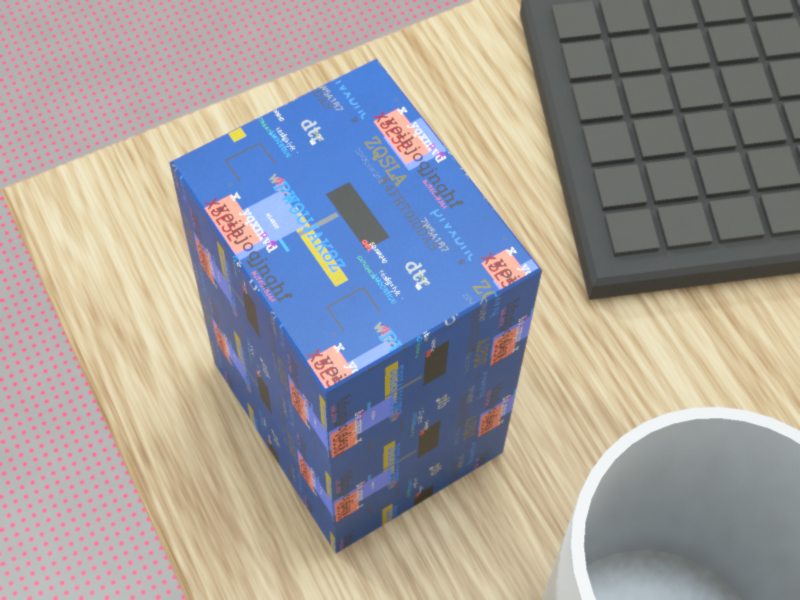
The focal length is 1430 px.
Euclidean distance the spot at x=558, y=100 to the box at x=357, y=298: 19.7 centimeters
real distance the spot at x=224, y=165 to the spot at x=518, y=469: 15.9 centimeters
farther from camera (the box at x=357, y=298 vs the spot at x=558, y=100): The spot at x=558, y=100
